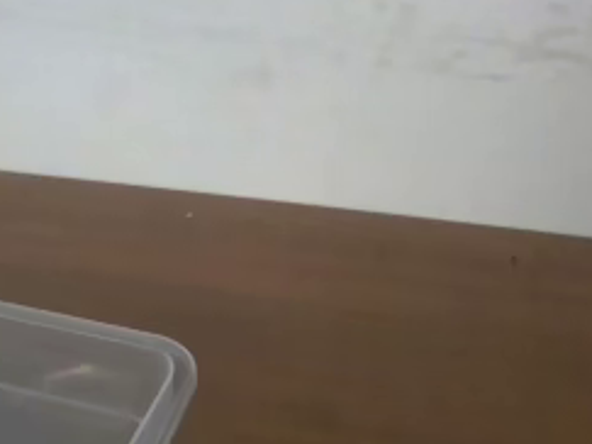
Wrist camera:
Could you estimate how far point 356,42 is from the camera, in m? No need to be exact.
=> Looks like 0.59 m.
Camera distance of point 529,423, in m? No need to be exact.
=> Its depth is about 0.41 m.
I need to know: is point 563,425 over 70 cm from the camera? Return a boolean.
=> False
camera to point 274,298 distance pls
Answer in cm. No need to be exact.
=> Around 50 cm.
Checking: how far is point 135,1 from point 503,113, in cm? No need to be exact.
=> 28 cm
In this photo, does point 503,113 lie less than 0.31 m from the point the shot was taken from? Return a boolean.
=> False
